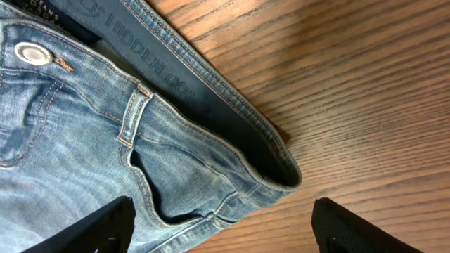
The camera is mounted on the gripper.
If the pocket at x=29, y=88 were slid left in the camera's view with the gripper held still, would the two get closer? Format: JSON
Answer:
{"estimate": "no"}
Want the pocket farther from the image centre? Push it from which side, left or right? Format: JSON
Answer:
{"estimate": "right"}
